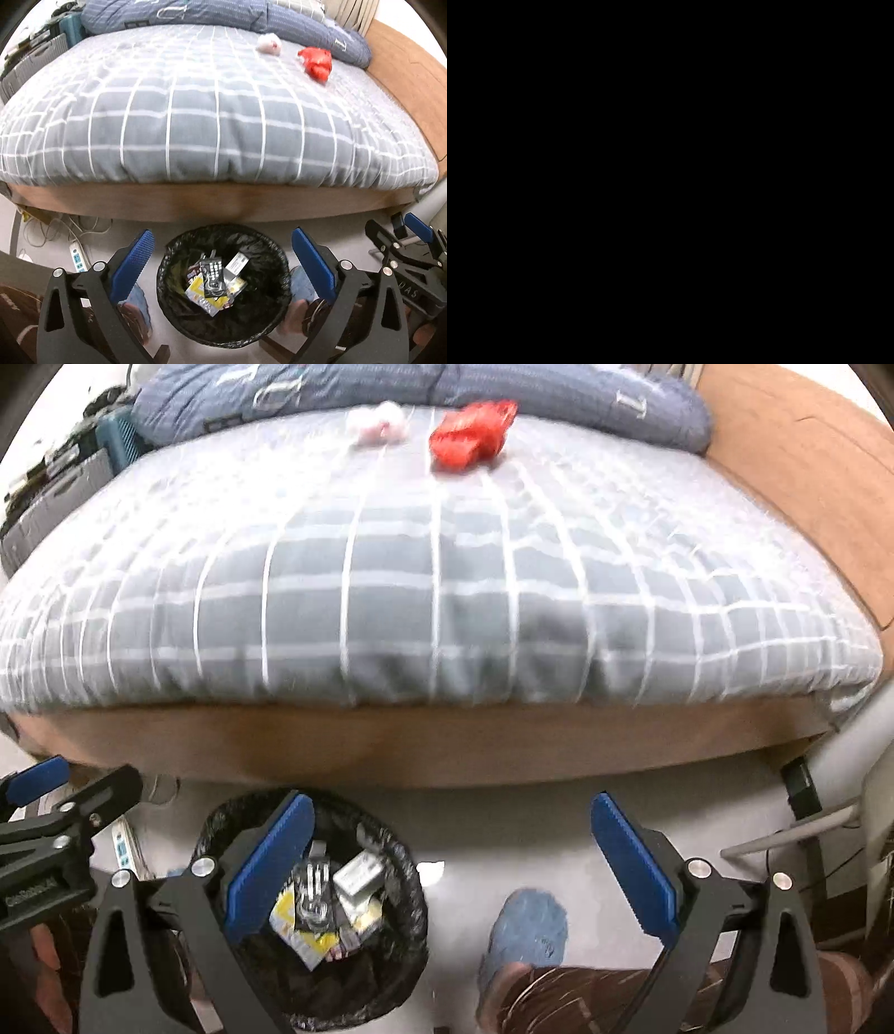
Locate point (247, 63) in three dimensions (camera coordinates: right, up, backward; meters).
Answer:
(0.046, 0.214, -0.249)

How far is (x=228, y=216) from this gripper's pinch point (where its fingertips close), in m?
0.22

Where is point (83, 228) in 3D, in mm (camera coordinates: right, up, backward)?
(-581, -185, -530)

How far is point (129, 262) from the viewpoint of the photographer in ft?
0.24

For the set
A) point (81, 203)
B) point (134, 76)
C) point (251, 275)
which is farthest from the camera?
point (251, 275)

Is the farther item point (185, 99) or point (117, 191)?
point (117, 191)

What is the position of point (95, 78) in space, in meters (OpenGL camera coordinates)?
(-0.184, 0.153, -0.163)

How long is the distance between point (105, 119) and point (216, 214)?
0.25 meters

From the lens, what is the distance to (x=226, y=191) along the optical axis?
246 mm

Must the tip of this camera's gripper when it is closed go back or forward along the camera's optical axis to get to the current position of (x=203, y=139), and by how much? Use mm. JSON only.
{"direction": "forward", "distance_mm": 29}

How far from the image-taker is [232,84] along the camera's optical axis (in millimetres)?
181

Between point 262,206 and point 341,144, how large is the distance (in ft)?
0.57

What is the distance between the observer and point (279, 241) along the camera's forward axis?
625 millimetres

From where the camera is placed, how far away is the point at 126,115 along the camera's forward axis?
0.481 feet

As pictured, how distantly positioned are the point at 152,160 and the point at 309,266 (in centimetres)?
15.7

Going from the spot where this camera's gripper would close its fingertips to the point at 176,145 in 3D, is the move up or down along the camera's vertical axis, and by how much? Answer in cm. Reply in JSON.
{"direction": "up", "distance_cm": 7.1}

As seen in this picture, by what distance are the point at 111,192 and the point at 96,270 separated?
0.677ft

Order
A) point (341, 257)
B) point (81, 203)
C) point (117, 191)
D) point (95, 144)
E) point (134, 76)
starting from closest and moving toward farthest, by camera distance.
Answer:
point (95, 144) < point (134, 76) < point (117, 191) < point (81, 203) < point (341, 257)

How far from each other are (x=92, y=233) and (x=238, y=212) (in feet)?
2.00

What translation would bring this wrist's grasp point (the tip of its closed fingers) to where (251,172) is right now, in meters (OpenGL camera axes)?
(0.031, 0.047, -0.051)

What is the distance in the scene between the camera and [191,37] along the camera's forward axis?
13.12 inches

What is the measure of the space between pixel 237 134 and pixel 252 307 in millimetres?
413

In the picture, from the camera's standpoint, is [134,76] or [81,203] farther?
[81,203]

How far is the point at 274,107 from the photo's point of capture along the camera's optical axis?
170 mm

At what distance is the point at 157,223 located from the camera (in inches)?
23.72

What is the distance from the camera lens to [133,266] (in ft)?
0.26
